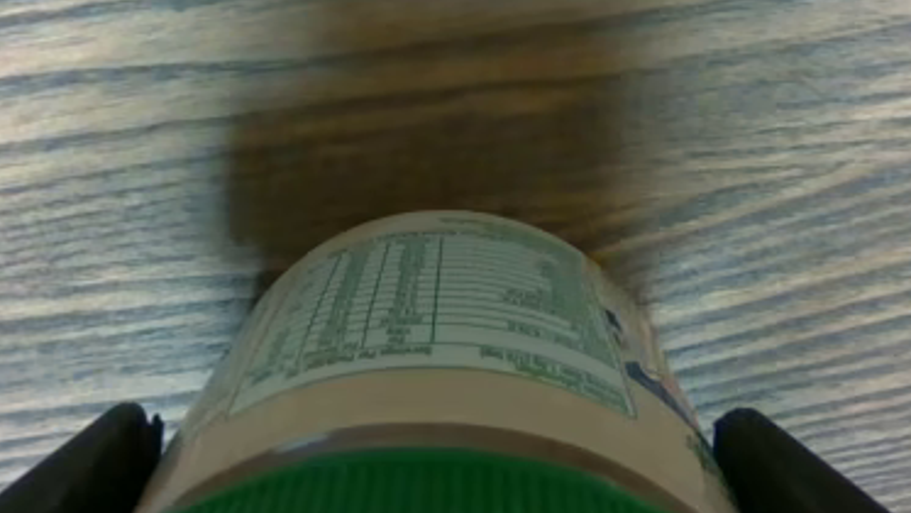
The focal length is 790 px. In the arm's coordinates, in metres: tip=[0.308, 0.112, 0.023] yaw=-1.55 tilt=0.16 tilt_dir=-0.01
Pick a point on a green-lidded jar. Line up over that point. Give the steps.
Green-lidded jar: pixel (440, 448)
Where the gripper would land: (456, 327)
Offset right in the image ~ -0.001 m
Offset up in the image ~ 0.021 m (measured in the arm's xy plane; from this camera angle, the point appears below the landing spot)
Image right, in the arm's axes = (cos(yaw), sin(yaw)) = (cos(-1.55), sin(-1.55)) = (0.021, -1.000)
Image up, in the arm's axes = (-sin(yaw), cos(yaw)) = (1.000, 0.021)
Move = offset right * image right + offset up * image up = -0.001 * (0.021, -1.000) + 0.021 * (1.000, 0.021) = (0.021, 0.001) m
Goal = tip + move = (0.308, 0.112) + (0.021, 0.001) = (0.329, 0.113) m
Distance to move = sqrt(0.021**2 + 0.001**2) = 0.021 m
Lined up before the move (within 0.02 m)? 0.021 >= 0.02, so no
